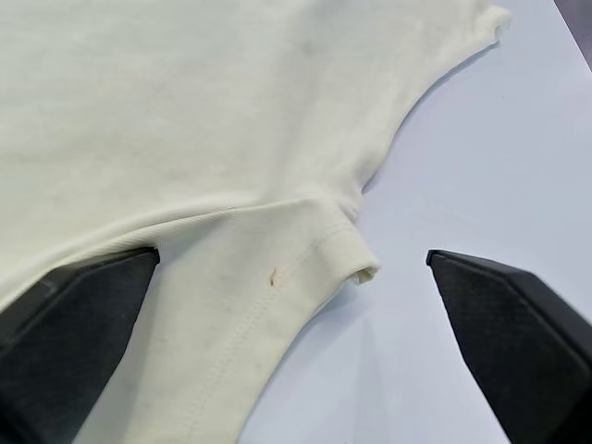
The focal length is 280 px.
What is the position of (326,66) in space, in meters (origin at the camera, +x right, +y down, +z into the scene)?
(0.019, -0.104, 0.171)

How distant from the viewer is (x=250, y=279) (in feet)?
0.34

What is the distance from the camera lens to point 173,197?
0.340 feet

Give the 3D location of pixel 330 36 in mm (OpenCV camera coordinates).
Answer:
(22, -127, 178)

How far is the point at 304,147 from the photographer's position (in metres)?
0.15

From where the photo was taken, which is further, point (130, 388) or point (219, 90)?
point (219, 90)

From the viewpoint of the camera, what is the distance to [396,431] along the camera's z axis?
0.13 m

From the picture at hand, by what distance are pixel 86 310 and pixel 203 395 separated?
4.7 cm

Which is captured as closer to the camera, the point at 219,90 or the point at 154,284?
the point at 154,284

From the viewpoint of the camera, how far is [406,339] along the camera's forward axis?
14.2 centimetres

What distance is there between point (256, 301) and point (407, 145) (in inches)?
5.71

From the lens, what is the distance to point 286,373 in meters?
0.12

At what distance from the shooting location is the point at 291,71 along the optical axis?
0.513 ft

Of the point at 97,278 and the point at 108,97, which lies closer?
the point at 97,278

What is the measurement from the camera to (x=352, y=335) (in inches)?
5.13

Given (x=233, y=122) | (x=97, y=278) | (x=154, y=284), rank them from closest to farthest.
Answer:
(x=97, y=278) < (x=154, y=284) < (x=233, y=122)

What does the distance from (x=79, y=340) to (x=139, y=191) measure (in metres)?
0.05

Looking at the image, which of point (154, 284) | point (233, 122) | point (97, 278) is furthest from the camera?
point (233, 122)

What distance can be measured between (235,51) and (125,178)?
0.306 ft

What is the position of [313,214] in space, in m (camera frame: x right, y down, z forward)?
(0.007, -0.010, 0.116)

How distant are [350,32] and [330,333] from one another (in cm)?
19.0

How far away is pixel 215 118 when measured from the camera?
0.12 m

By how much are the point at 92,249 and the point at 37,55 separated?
3.35 inches
